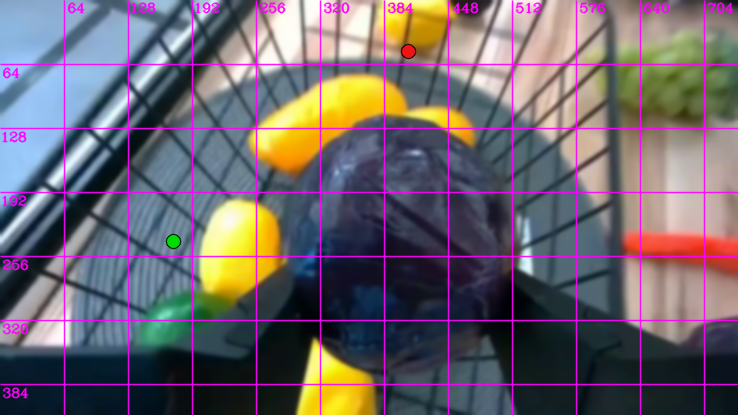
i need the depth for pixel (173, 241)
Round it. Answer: approx. 0.26 m
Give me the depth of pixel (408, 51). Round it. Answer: approx. 0.35 m
